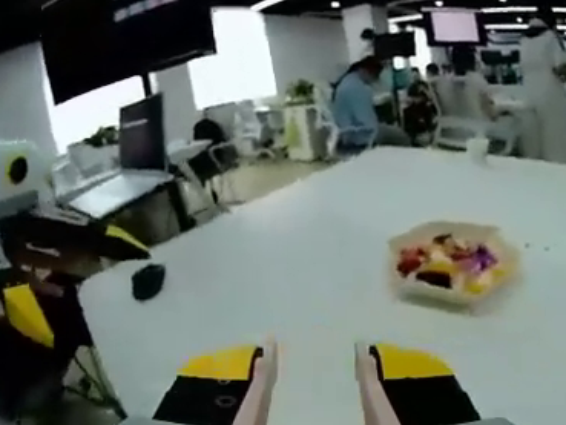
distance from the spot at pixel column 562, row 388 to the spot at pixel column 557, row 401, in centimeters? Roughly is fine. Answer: Close to 1 cm.
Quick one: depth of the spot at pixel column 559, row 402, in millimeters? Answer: Roughly 101 mm from the viewpoint.
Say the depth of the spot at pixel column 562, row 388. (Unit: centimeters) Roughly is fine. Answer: Close to 11 cm.
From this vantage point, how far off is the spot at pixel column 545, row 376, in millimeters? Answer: I'd estimate 114 mm.
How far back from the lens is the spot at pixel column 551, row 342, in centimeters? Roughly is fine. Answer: Estimated at 13 cm.
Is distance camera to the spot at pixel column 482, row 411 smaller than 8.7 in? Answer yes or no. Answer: yes
